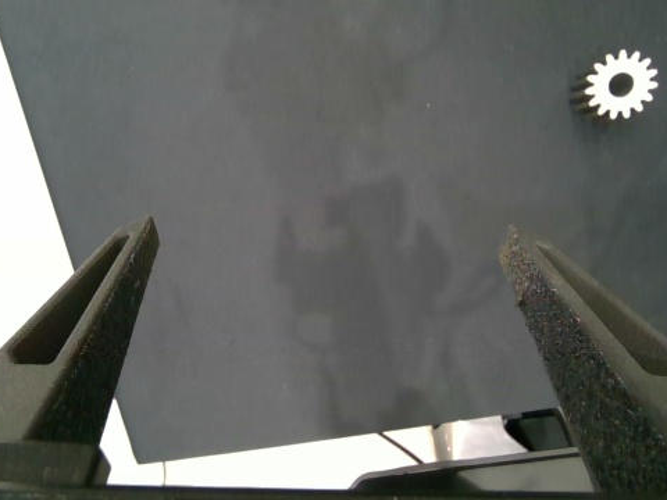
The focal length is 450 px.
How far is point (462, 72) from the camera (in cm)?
32.4
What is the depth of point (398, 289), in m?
0.359
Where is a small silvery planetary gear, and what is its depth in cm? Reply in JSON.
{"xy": [612, 95], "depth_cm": 29.7}
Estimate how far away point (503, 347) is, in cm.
35.4
